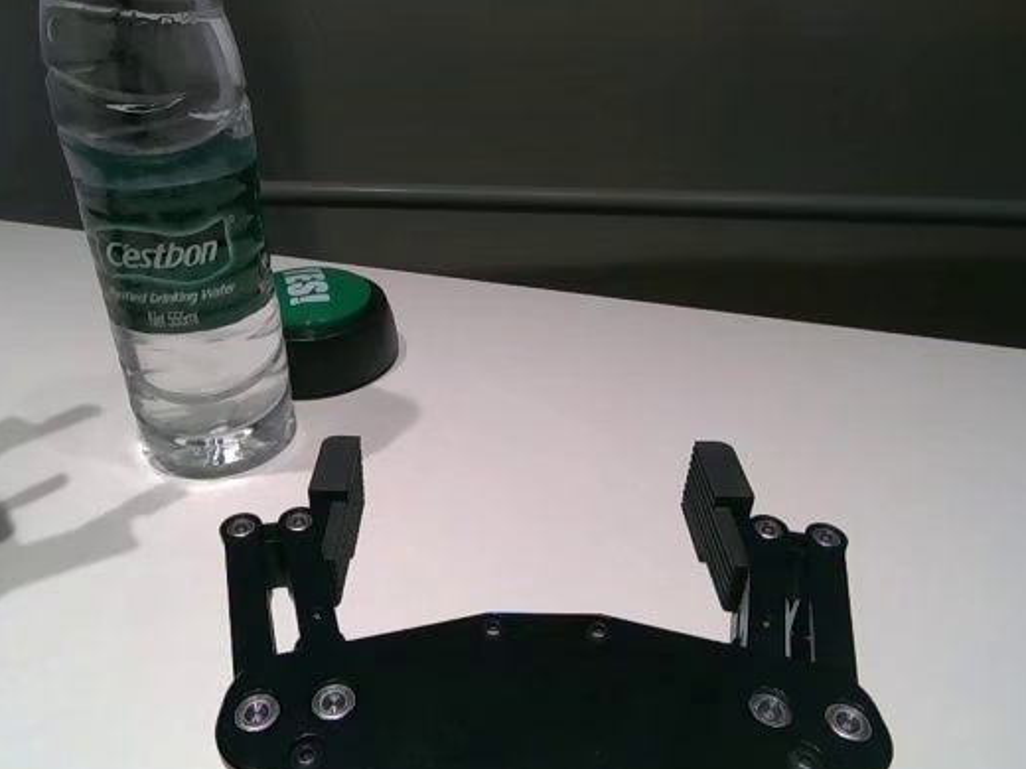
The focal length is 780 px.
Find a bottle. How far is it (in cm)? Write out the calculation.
Location: (146, 85)
Edges: (78, 192), (254, 156)
Size in the image = sqrt((254 - 78)^2 + (192 - 156)^2) = 180 px
True size: about 5.7 cm
Depth = focal length * true size / size in the image = 780 * 5.7 / 180 = 24.7 cm
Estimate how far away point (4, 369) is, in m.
0.383
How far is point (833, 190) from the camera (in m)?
0.857
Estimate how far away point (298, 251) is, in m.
1.019
